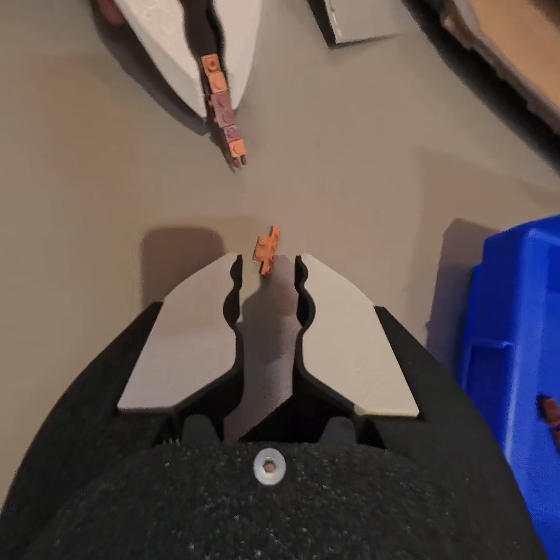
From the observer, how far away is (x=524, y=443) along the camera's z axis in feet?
0.428

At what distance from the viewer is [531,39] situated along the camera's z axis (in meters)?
0.225

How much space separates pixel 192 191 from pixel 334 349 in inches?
5.44

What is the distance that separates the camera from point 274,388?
166 mm

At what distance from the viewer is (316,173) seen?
0.612 feet

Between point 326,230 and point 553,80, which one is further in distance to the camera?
point 553,80

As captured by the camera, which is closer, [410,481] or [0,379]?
[410,481]

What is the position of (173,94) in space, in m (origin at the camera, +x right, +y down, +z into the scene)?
(-0.070, -0.122, 0.176)

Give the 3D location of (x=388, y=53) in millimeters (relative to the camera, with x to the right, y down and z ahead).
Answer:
(81, -171, 207)

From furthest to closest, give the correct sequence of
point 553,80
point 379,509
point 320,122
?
point 553,80 > point 320,122 > point 379,509

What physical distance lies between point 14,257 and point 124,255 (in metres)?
0.059

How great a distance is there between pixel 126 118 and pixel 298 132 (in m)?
0.111

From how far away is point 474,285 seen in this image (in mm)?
191

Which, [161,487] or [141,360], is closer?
[161,487]

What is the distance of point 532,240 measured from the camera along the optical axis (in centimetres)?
14.5

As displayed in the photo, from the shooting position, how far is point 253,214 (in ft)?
0.578

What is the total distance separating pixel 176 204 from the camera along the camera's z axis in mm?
168

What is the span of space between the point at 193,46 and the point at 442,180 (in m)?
0.197

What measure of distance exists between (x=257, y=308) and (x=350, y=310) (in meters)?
0.085

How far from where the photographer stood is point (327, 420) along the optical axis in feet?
0.240

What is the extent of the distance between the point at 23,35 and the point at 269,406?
275mm

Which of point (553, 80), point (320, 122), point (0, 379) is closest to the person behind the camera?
point (0, 379)

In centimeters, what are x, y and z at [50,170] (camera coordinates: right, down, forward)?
(-13.7, -6.6, 15.8)
